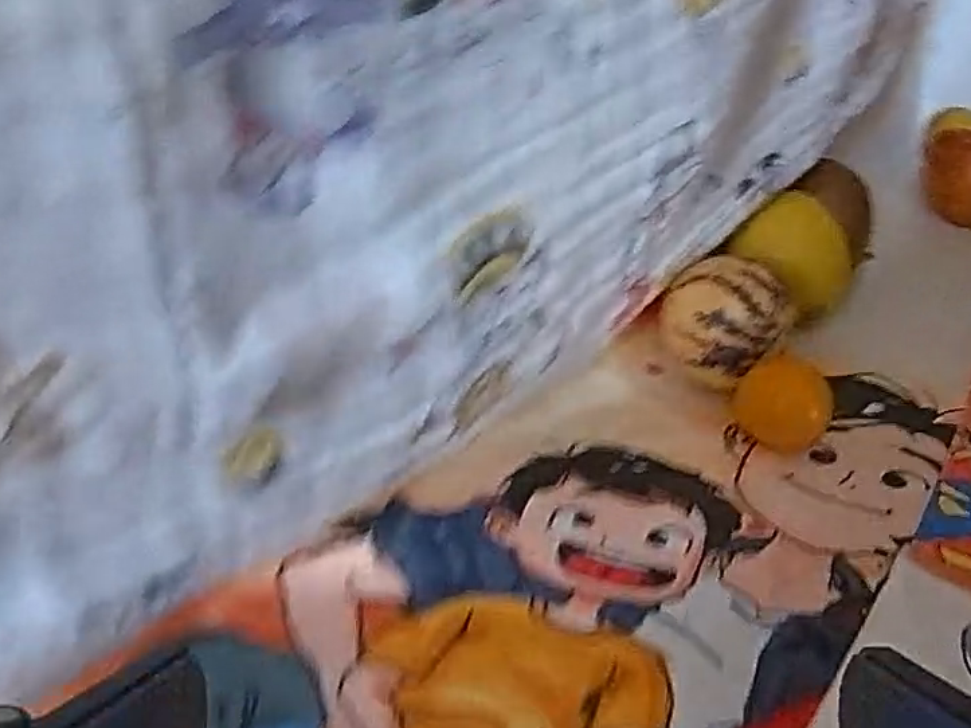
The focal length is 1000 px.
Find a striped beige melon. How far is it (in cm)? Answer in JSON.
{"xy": [727, 309], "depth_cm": 35.7}
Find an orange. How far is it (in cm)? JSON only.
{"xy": [786, 399], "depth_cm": 33.9}
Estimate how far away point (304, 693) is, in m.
0.236
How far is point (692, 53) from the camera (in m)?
0.305
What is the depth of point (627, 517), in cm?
31.4
